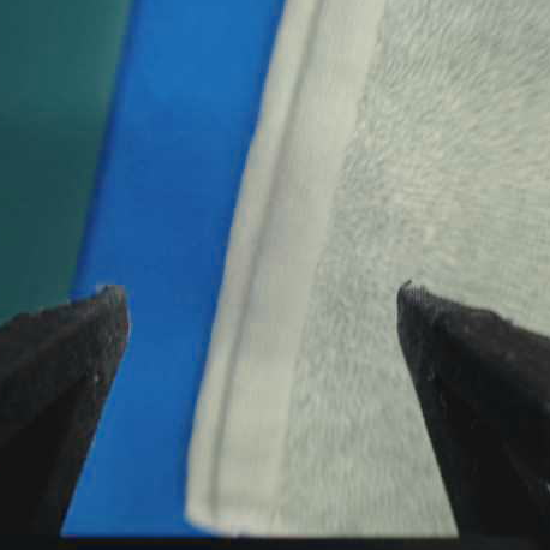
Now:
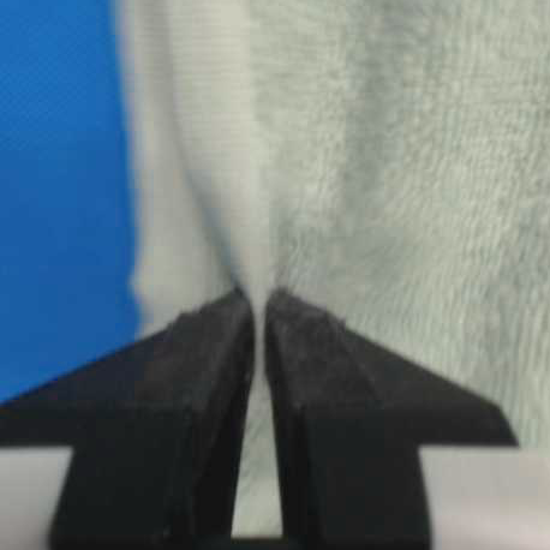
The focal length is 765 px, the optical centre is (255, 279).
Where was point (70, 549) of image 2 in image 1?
on the gripper
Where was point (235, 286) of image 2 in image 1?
moved
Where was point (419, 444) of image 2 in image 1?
on the gripper
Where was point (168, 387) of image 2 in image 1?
on the gripper
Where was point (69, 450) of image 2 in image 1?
on the gripper
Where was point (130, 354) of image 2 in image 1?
on the gripper
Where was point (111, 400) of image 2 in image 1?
on the gripper
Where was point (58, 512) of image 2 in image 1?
on the gripper
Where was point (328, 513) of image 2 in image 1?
on the gripper
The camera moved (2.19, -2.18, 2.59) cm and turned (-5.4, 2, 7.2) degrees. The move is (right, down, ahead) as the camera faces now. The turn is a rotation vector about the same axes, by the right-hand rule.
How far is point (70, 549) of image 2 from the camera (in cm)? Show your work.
Same point in image 1: it moves with the camera, so can't triangulate
Depth ≈ 7.2 cm
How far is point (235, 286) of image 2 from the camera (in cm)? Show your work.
Same point in image 1: it moved, so can't triangulate
Depth ≈ 16.3 cm
